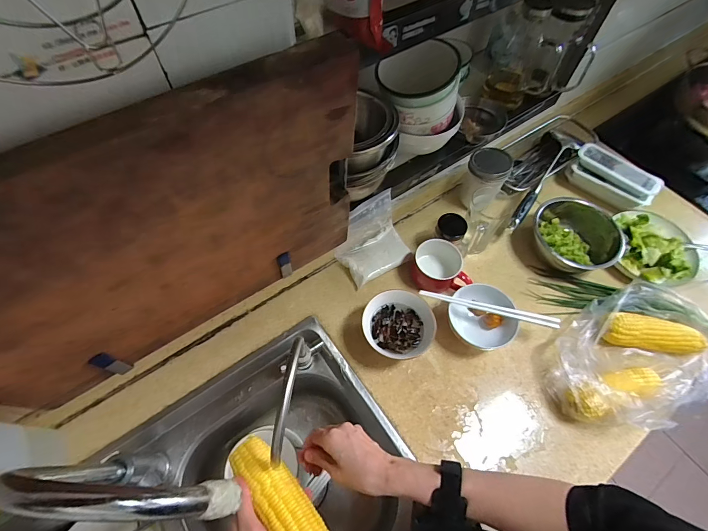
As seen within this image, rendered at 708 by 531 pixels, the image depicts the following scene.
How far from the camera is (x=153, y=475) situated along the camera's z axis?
0.512m

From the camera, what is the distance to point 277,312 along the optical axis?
687mm

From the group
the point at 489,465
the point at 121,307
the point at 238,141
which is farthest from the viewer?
the point at 489,465

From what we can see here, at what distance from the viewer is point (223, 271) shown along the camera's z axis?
48.2cm

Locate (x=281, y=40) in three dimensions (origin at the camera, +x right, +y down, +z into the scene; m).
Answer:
(-0.071, -0.221, 0.351)

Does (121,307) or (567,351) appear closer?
(121,307)

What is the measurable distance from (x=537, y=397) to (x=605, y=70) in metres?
0.858

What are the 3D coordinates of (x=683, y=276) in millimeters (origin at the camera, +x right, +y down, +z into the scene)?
(649, 22, 702)

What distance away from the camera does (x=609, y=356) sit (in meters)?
0.605

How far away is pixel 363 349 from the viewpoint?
66.2cm

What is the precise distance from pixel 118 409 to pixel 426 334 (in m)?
0.538

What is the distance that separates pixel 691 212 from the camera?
842 millimetres

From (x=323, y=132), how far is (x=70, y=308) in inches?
12.69

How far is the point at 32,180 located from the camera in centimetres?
25.1

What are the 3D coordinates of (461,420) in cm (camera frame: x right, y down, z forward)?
(18.1, 26.1, 59.9)

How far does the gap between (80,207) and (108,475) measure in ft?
1.205

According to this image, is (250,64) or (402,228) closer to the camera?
(250,64)

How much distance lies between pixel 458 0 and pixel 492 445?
0.650m

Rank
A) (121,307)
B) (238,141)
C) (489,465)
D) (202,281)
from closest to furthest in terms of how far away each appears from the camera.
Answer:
1. (238,141)
2. (121,307)
3. (202,281)
4. (489,465)

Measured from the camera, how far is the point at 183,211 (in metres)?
0.356

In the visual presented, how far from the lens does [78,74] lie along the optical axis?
276 mm

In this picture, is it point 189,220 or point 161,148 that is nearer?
point 161,148

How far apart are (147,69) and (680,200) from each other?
3.601 feet
